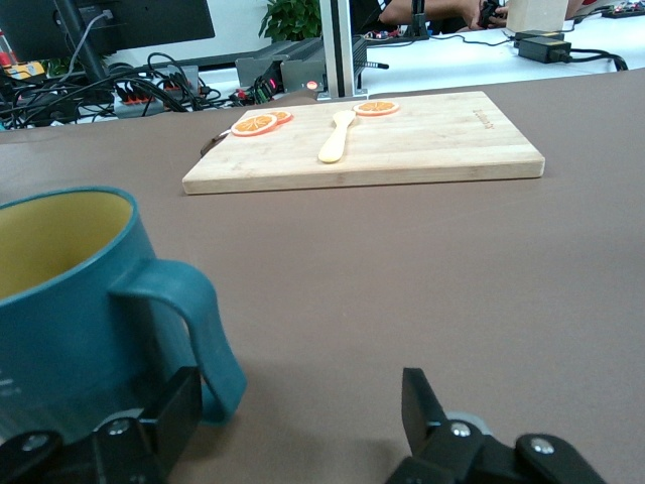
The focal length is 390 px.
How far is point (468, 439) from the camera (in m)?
0.10
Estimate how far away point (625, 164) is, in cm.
33.9
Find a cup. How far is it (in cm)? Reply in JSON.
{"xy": [102, 318], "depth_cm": 12.5}
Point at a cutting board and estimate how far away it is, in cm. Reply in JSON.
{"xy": [441, 136], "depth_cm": 39.5}
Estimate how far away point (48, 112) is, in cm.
75.2
